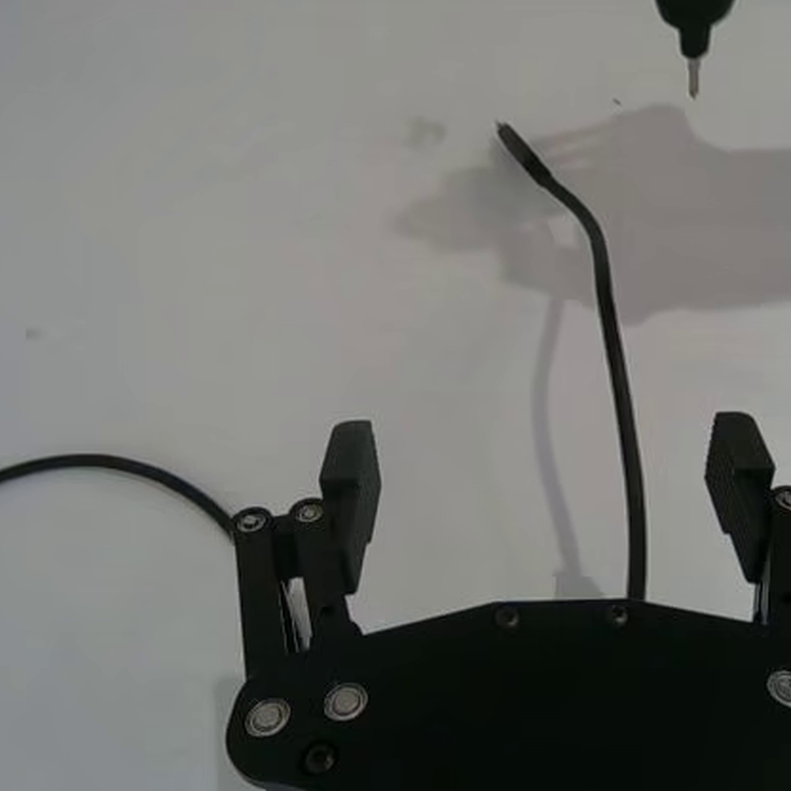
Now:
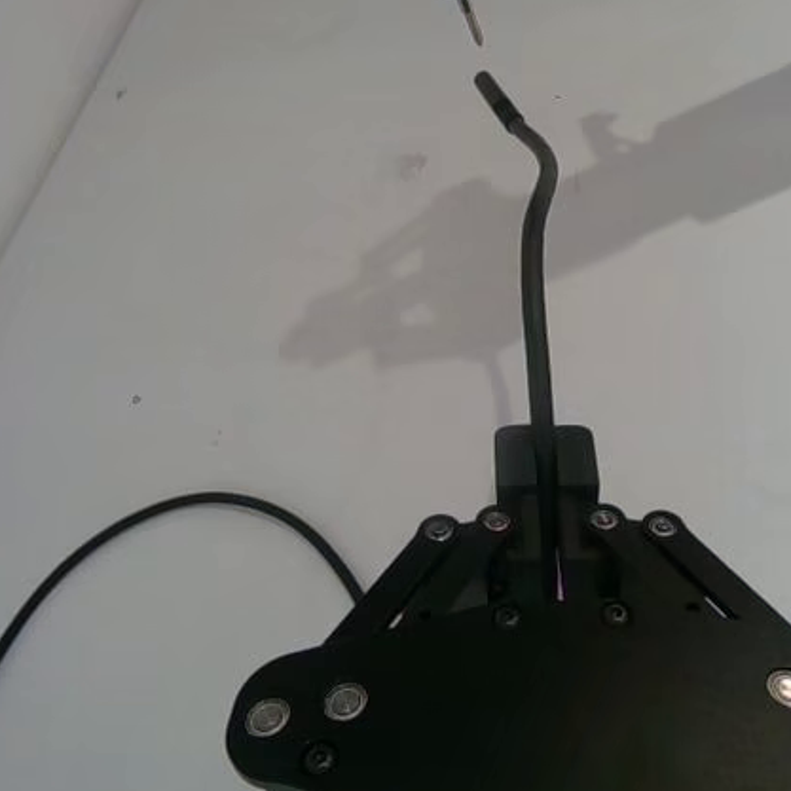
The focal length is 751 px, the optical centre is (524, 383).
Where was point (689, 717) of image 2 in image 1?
on the gripper
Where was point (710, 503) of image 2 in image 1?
hidden
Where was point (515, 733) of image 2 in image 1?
on the gripper
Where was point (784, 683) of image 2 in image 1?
on the gripper
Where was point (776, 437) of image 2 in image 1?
out of view
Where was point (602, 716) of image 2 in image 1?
on the gripper
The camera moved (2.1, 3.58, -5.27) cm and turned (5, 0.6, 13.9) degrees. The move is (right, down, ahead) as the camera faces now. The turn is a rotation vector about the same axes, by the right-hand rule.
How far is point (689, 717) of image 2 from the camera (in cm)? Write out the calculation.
Match in image 1: it moves with the camera, so can't triangulate
Estimated depth ~ 9.3 cm
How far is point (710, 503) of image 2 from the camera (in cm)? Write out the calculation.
Match in image 1: hidden, so can't triangulate
Estimated depth ~ 25.9 cm
